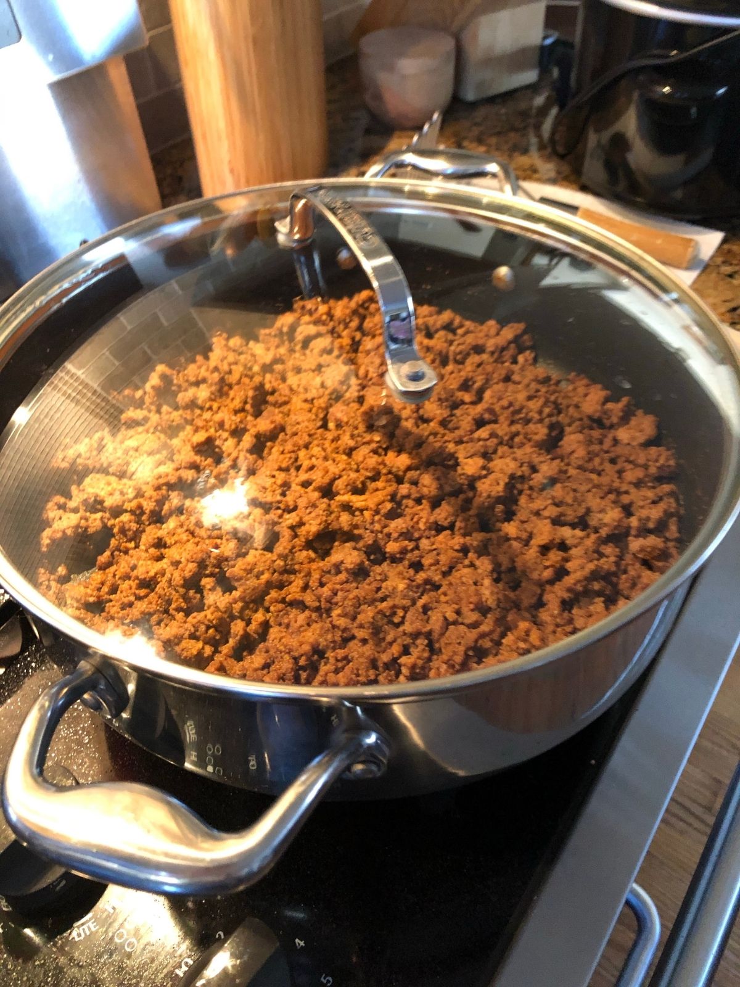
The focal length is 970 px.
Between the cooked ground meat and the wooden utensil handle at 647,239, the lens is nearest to the cooked ground meat.
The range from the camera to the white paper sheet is 25.2 inches.
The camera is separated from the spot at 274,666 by 14.8 inches.
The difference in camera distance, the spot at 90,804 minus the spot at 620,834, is -3.1 inches.
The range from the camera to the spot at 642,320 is 18.3 inches.
